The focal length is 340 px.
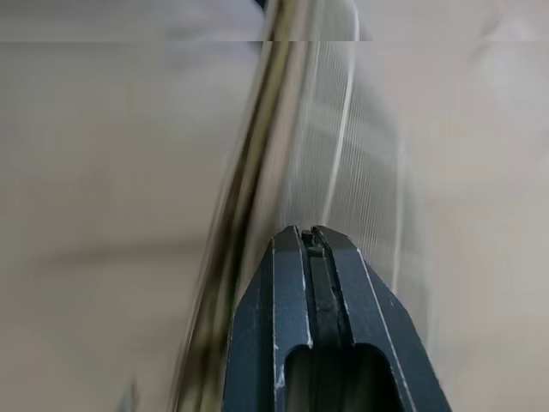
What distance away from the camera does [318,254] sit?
0.251ft

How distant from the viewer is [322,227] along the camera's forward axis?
0.092 metres

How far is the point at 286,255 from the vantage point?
7.5cm

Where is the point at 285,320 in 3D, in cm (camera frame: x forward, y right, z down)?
(6.1, 0.3, 2.1)

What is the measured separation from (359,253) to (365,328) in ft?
0.061

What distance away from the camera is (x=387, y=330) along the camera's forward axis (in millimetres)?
60

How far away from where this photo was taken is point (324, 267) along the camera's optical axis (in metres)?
0.073

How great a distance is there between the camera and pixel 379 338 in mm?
59

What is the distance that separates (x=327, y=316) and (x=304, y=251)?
18 mm

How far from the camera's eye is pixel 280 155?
109 millimetres

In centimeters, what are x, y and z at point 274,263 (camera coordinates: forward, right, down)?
(7.2, 0.1, 1.2)

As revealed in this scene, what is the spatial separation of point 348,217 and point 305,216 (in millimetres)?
15

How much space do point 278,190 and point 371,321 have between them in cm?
5.4

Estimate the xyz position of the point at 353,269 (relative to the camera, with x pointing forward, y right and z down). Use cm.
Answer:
(7.0, 1.7, 1.3)

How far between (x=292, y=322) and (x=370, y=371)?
1.6 centimetres

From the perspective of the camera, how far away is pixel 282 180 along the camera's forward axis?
10.7cm

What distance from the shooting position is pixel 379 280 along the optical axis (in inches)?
2.73
